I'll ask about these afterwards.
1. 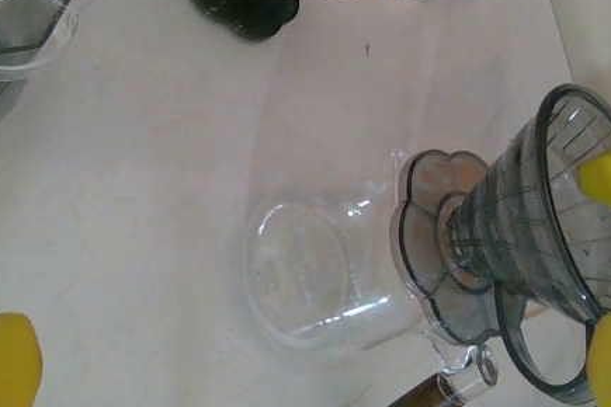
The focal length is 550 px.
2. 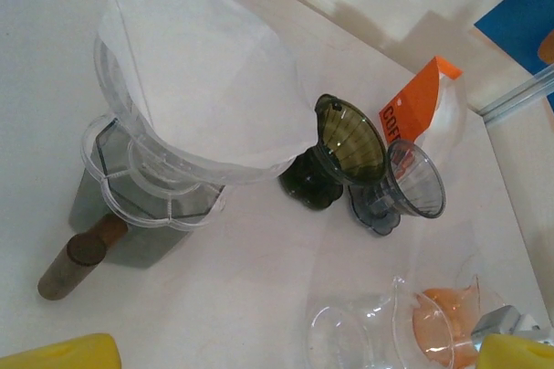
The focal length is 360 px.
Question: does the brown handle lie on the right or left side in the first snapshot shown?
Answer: Right

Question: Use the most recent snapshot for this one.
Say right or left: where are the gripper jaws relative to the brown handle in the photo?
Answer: Right

